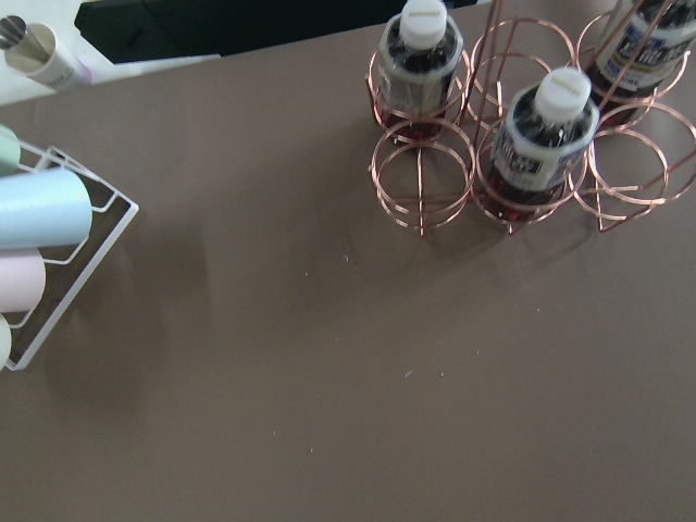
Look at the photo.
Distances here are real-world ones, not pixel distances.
Compute the norm of the vector from the spot at x=181, y=243 to the spot at x=529, y=459.
13.9 inches.

What is the depth value of the spot at x=529, y=459?
17.1 inches.

Let me check the distance from the spot at x=117, y=339 to the spot at x=632, y=425.
17.7 inches.

distance from the spot at x=56, y=404 to the spot at x=559, y=408?
16.7 inches.

How far from the camera would you say the spot at x=39, y=397 is?
16.3 inches.

So how far away from us is the spot at x=117, y=339 in this picture?
16.7 inches.

Let me know whether the spot at x=559, y=408 is farther from the camera than 40 inches. (yes/no)
No.

What is the depth value of the spot at x=181, y=243?
17.2 inches.

